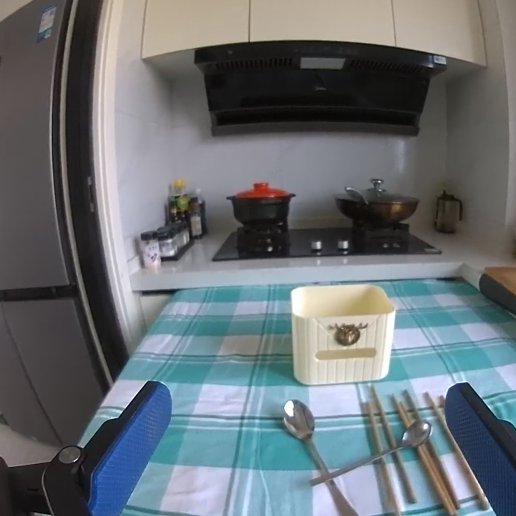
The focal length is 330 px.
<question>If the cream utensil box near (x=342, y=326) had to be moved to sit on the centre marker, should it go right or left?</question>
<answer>left</answer>
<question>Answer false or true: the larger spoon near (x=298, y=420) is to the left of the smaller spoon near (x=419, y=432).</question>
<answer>true</answer>
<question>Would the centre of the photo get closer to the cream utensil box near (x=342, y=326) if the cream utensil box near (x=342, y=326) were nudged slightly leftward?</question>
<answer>yes</answer>
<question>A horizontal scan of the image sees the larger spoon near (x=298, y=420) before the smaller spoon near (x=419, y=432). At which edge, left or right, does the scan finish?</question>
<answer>right</answer>
